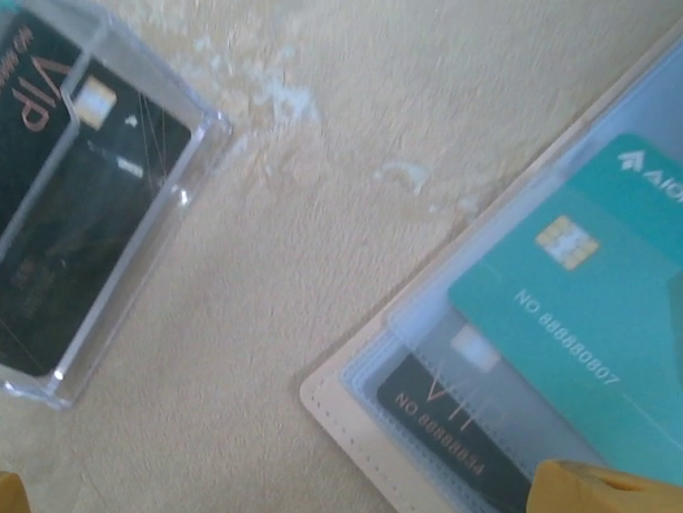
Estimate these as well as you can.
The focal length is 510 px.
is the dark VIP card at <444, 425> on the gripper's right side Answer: Yep
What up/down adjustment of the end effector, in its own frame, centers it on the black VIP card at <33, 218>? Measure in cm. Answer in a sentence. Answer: For the arm to point straight at the black VIP card at <33, 218>, its up/down shift in the end effector's frame is 3 cm up.
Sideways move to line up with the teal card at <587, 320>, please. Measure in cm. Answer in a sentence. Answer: The lateral offset of the teal card at <587, 320> from the gripper fingertips is 7 cm right.
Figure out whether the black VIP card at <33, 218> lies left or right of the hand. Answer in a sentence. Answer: To reach the black VIP card at <33, 218>, the hand has to go left.
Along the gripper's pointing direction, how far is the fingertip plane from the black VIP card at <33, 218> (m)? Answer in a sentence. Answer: Ignoring sideways offset, the black VIP card at <33, 218> is ahead of the fingertips along the gripper's axis by 0.07 m.
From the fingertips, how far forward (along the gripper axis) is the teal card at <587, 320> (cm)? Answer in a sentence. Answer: Along the tool axis, the teal card at <587, 320> sits beyond the tool tip by 3 cm.
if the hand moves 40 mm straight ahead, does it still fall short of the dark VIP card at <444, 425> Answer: Nope
